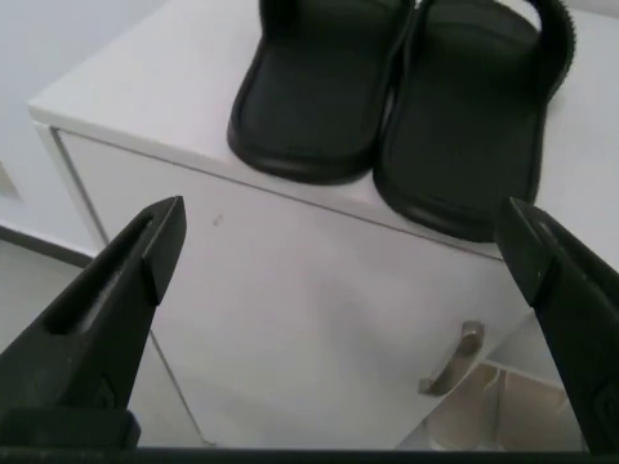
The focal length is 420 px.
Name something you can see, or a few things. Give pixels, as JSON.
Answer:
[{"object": "door handle", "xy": [450, 361]}, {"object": "slippers", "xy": [401, 89]}]

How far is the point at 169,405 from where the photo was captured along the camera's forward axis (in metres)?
0.864

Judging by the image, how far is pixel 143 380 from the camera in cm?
88.2

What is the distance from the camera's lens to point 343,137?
0.247 meters

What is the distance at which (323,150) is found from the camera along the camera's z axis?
24.1 cm

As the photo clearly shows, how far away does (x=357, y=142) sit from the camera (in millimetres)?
244
